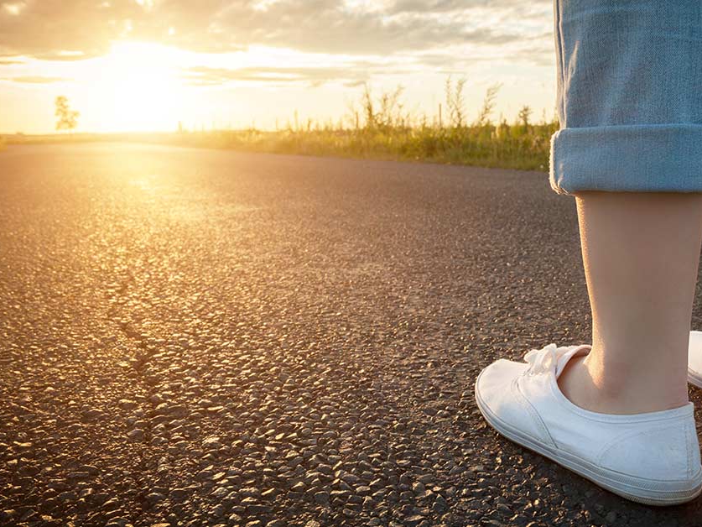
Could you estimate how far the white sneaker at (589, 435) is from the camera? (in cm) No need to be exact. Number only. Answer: 77
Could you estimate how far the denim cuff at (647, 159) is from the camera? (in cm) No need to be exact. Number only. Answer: 66
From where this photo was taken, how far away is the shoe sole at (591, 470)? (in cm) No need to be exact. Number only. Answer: 77
